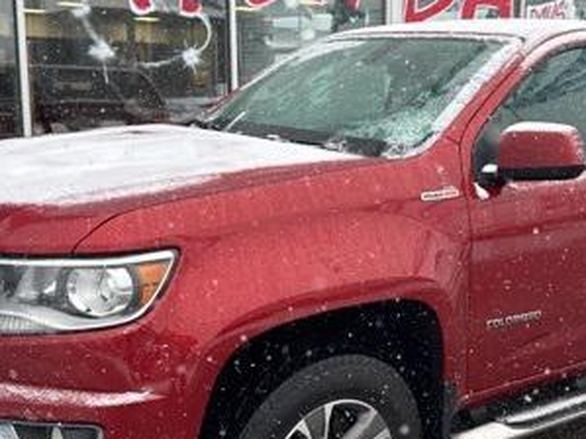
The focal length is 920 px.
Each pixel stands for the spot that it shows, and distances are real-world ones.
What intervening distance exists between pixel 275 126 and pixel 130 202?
1180 mm

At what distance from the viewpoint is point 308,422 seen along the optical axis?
2711 mm

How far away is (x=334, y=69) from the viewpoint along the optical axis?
3.84 meters

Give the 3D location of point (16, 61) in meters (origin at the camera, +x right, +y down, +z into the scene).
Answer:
(-2.66, -1.53, 9.25)

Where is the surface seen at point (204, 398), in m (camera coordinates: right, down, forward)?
(-0.23, 0.48, 2.47)

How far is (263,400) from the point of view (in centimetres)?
261

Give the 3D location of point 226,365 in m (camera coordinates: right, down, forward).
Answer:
(-0.18, 0.41, 2.59)

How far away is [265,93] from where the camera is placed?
400 centimetres

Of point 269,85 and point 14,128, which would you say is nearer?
point 269,85

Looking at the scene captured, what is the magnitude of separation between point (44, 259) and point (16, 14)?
7376 mm

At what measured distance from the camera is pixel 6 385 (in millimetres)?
2424

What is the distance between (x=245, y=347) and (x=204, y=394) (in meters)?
0.20

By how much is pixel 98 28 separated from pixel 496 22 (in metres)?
6.75

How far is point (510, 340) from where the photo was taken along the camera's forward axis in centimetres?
317

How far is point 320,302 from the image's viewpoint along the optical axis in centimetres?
260

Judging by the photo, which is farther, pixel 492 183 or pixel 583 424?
pixel 583 424

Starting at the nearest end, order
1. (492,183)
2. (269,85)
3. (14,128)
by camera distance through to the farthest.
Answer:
(492,183) < (269,85) < (14,128)

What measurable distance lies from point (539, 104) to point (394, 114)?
558 mm

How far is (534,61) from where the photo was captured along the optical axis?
3310 millimetres

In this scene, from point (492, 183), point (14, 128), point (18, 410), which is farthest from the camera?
point (14, 128)

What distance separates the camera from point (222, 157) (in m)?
2.93

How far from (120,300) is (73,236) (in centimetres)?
20

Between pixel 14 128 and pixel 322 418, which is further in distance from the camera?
pixel 14 128
